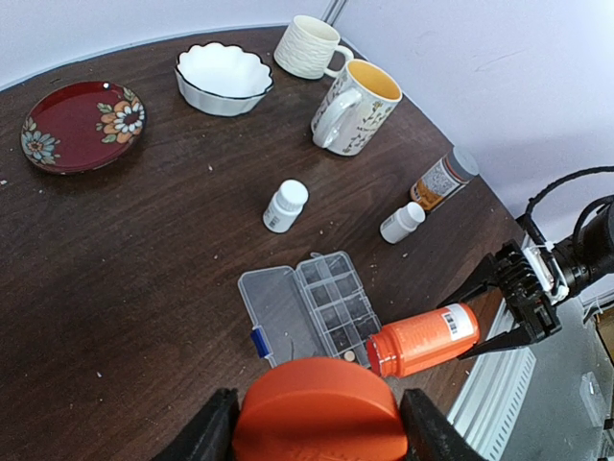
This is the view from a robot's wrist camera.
Prompt: I want to know how far point (100, 279) is from the camera.
Response: 25.2 cm

Prompt: What's the depth to point (228, 288)?
Response: 30.5 cm

Prompt: How far does point (423, 397) lie from the point of view of this shot?
Response: 8.4 cm

